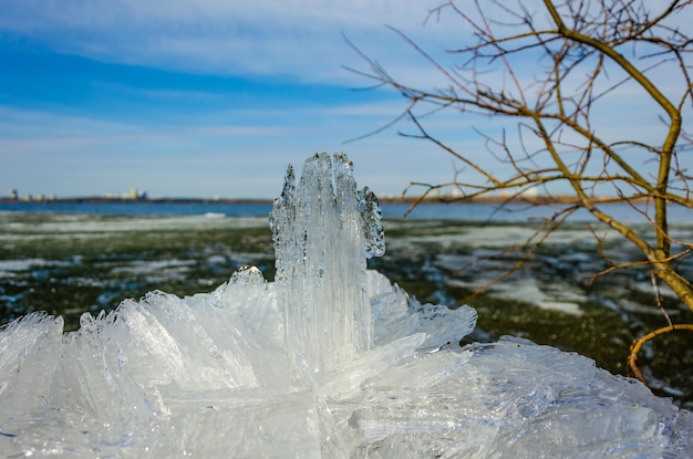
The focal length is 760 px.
**Question:** the translucent ice shard near x=326, y=261 how wide
(Unit: m) Just the number.
**Answer:** 0.094

**Question:** What would the translucent ice shard near x=326, y=261 measure tip to tip in m? Just the number.
**Answer:** 0.190

